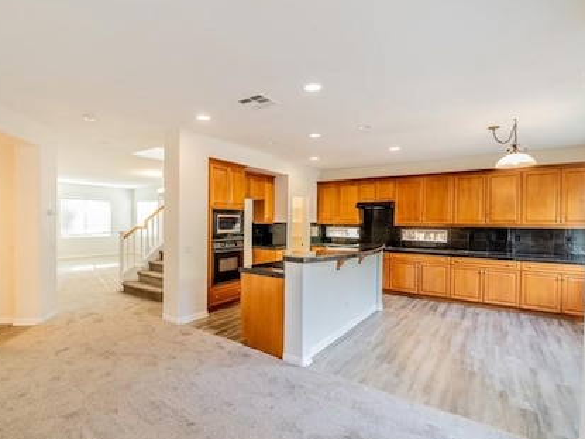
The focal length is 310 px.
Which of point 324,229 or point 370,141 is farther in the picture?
point 324,229

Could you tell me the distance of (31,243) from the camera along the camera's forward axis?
3.98m

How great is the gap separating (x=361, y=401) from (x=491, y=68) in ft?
9.47

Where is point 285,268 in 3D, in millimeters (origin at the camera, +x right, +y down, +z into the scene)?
(-102, 525, 3351)

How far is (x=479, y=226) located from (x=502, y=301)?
4.60ft

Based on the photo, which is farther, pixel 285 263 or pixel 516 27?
pixel 285 263

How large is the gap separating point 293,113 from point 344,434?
3096 mm

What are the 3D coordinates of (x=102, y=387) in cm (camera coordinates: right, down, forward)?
(-166, 145, 260)

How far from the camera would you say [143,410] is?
7.61 ft

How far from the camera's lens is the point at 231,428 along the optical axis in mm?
2177

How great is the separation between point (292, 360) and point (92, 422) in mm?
1803

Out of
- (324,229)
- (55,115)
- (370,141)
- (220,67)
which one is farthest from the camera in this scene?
(324,229)

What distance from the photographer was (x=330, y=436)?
7.07ft

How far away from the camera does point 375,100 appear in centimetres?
331

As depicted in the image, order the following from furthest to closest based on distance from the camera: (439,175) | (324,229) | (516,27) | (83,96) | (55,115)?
(324,229), (439,175), (55,115), (83,96), (516,27)

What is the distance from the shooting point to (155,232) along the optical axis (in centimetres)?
666

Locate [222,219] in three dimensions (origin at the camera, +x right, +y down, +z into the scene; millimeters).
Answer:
(-1191, -2, 5059)

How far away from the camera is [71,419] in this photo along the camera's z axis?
2.16 meters

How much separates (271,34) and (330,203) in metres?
5.77

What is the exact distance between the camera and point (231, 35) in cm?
206

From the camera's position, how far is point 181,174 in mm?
4248

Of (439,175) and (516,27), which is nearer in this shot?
(516,27)

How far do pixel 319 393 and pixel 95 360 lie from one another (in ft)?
7.47
